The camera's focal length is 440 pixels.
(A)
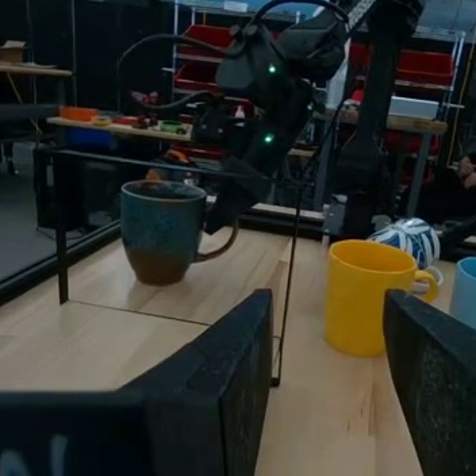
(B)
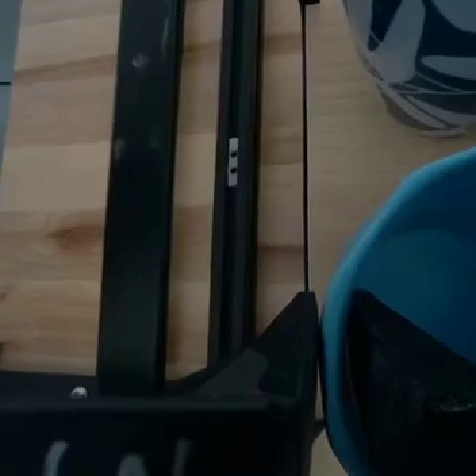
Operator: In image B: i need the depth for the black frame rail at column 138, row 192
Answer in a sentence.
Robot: Along the camera's viewing axis, the black frame rail at column 138, row 192 is 25.3cm out.
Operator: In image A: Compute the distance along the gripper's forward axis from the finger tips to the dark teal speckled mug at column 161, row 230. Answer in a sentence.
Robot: Measured along the approach axis, the fingertips are short of the dark teal speckled mug at column 161, row 230 by 36.7cm.
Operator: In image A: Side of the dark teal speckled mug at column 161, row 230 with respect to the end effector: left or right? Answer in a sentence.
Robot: To center on the dark teal speckled mug at column 161, row 230, the arm must translate left.
